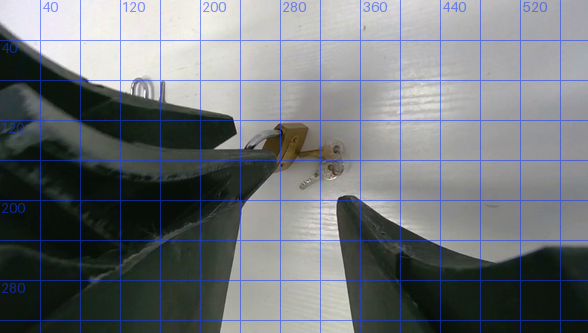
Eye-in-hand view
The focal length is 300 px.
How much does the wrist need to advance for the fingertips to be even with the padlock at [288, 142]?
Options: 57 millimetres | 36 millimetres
57 millimetres
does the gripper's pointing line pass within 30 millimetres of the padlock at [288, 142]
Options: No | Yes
Yes
